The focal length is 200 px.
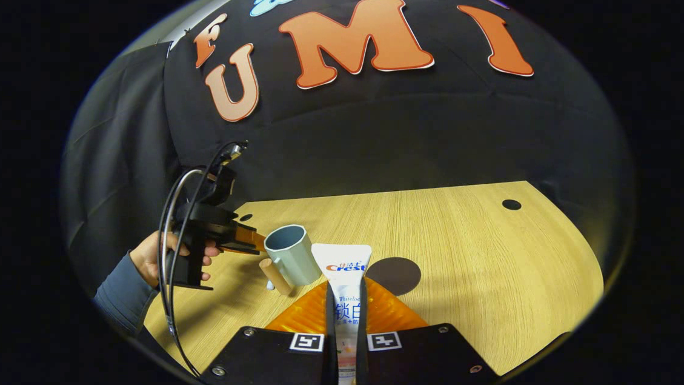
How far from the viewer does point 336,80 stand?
1.420ft

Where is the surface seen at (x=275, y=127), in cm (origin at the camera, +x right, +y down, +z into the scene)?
(-22.1, -24.6, 58.1)

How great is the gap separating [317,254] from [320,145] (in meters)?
0.483

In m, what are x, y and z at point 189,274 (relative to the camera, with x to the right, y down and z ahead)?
(-0.219, 0.131, 0.185)

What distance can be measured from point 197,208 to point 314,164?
1.466 ft

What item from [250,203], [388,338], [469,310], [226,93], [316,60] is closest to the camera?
[388,338]

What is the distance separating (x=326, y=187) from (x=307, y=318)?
58.3 cm

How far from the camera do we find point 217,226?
8.64 inches

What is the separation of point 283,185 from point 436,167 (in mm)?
540

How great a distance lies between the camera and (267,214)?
25.79 inches

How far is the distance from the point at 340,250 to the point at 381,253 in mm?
221

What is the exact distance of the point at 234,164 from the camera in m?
0.736

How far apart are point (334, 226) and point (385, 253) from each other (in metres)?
0.172

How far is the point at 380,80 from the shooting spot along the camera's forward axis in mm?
400

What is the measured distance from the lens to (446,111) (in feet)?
1.272

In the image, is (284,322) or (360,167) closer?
(284,322)

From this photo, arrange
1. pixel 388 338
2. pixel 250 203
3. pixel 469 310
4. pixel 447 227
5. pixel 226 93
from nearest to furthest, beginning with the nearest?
pixel 388 338, pixel 469 310, pixel 447 227, pixel 226 93, pixel 250 203

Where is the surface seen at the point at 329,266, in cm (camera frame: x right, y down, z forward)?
(-0.9, 6.1, 13.2)

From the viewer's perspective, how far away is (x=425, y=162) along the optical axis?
1.610 ft

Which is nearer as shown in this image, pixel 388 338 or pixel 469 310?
pixel 388 338

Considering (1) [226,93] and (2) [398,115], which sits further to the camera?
(1) [226,93]

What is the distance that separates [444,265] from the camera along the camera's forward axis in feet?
0.863

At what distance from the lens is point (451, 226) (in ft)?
1.147
